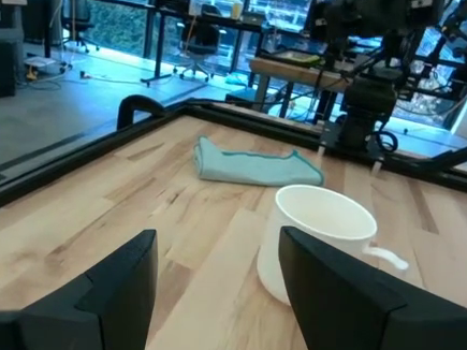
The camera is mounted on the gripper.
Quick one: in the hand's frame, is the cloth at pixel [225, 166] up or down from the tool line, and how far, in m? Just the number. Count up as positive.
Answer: -0.104
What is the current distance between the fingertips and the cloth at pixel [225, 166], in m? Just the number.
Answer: 0.429
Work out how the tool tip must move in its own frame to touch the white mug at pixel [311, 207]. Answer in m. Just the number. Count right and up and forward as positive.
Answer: [0.109, -0.079, 0.205]
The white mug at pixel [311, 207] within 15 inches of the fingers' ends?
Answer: yep
